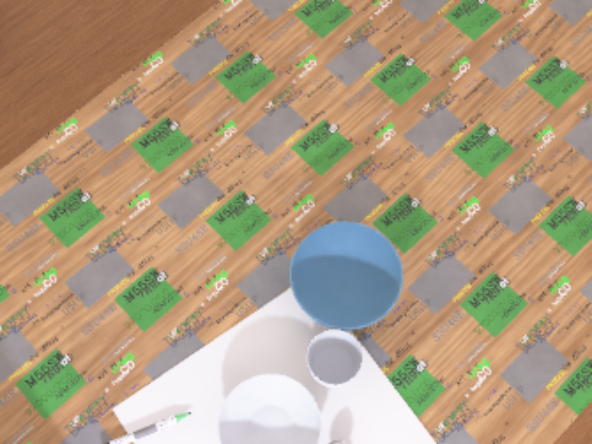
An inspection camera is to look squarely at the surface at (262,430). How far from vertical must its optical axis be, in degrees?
0 degrees
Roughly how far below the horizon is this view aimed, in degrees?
67 degrees
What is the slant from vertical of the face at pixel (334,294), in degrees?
89 degrees
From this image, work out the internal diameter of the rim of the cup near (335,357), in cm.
7.9 cm
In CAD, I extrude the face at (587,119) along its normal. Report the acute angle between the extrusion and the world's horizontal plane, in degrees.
90 degrees
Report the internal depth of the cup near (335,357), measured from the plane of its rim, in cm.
5.7 cm
